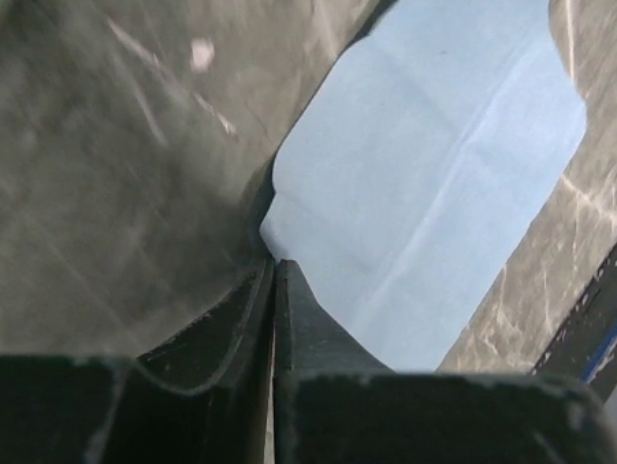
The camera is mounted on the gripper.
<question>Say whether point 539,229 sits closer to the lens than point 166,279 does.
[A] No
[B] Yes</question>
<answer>[A]</answer>
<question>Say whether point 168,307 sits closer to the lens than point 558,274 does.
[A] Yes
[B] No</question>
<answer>[A]</answer>
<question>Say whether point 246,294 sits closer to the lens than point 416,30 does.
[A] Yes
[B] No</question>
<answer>[A]</answer>
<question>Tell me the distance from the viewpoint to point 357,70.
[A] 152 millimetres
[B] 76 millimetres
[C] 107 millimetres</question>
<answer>[A]</answer>
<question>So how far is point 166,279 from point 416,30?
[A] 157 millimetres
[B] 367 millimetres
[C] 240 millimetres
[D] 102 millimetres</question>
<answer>[D]</answer>
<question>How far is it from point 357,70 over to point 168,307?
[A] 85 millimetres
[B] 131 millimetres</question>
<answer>[A]</answer>
